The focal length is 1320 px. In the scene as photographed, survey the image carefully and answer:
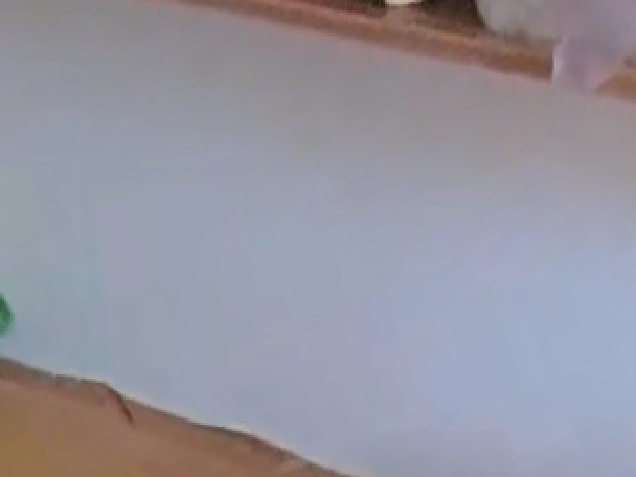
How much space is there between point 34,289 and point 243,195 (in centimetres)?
30.9

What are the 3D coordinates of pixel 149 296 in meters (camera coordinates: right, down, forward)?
(-0.156, 0.053, 1.218)

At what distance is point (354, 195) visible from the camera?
1005 mm

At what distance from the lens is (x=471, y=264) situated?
103.9 centimetres

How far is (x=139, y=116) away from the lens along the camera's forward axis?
100.1cm

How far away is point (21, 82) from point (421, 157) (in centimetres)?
32.2

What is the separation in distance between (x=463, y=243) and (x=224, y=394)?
0.325 meters

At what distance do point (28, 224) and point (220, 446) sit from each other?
29.8 centimetres

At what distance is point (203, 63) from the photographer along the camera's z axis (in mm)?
912

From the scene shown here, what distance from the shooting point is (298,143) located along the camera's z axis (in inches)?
37.95

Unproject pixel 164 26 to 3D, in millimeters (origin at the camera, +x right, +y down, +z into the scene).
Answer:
(-102, -141, 872)

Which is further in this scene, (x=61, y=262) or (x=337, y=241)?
(x=61, y=262)

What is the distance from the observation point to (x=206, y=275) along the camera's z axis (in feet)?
3.764

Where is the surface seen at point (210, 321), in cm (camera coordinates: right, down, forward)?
(-9.8, 7.5, 119.2)

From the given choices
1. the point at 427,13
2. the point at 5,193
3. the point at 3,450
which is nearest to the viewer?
the point at 427,13

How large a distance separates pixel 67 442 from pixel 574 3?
551 mm

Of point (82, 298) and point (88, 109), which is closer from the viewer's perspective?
point (88, 109)

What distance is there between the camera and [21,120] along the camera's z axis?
1.069m

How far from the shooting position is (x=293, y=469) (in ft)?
3.437

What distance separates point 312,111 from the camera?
3.065 feet

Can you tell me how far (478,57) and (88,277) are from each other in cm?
55.5

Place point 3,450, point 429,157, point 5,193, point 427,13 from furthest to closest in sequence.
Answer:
point 5,193
point 3,450
point 429,157
point 427,13

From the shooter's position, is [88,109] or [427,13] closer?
[427,13]
